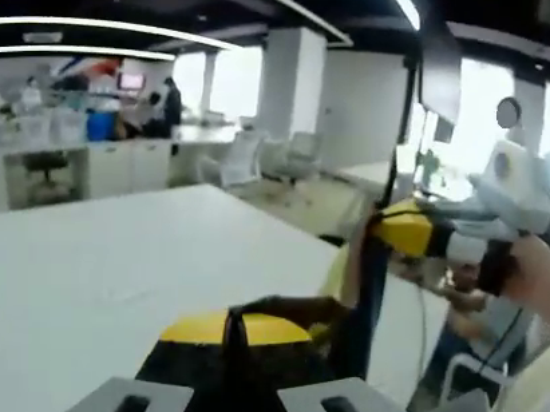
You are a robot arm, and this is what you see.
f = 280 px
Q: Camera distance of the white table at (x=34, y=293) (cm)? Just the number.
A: 44.1
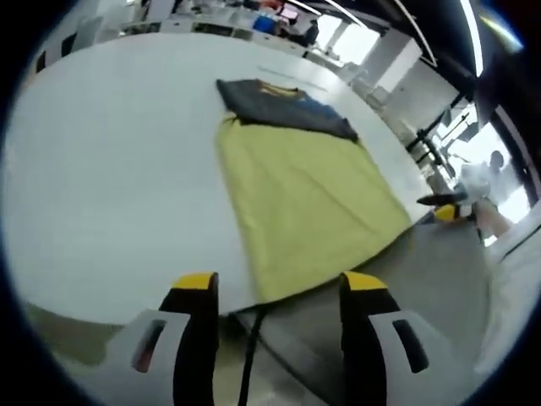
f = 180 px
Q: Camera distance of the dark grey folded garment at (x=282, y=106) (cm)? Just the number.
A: 33.5
